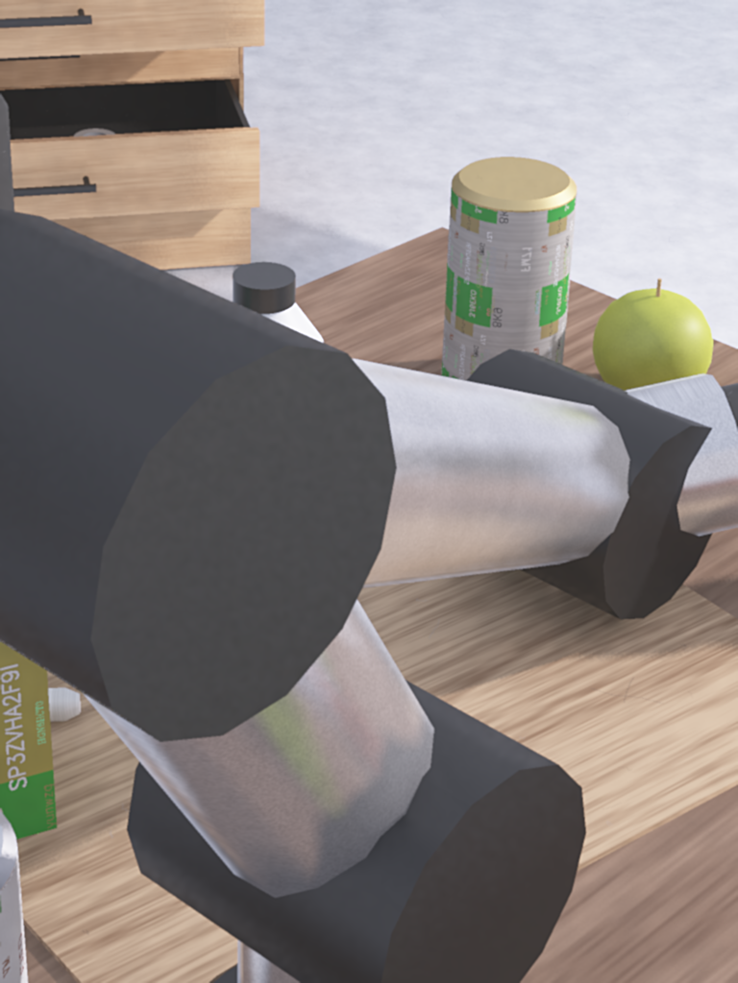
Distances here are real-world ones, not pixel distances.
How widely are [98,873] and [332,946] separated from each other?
0.247m

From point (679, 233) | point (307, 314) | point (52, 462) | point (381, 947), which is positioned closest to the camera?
point (52, 462)

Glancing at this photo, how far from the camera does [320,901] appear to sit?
1.959 ft

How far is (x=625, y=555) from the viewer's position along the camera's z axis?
93.4cm

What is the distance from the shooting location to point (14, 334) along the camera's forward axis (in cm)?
46.4

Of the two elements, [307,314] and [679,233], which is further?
[679,233]

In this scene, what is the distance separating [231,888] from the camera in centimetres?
62.1

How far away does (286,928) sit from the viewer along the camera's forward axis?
23.94 inches

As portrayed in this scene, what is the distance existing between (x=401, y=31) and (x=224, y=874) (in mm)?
3157

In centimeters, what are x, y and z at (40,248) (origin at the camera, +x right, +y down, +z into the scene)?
(-7.5, -5.6, 49.0)

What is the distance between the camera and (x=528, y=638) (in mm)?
967

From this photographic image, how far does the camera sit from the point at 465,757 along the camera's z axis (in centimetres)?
60.6

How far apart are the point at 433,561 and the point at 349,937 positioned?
0.139 meters

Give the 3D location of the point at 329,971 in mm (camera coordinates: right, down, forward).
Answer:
(-11, 135, 602)

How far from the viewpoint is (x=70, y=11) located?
8.175 ft

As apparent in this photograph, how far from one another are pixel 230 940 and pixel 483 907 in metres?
0.203

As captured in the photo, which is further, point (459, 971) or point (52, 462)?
point (459, 971)
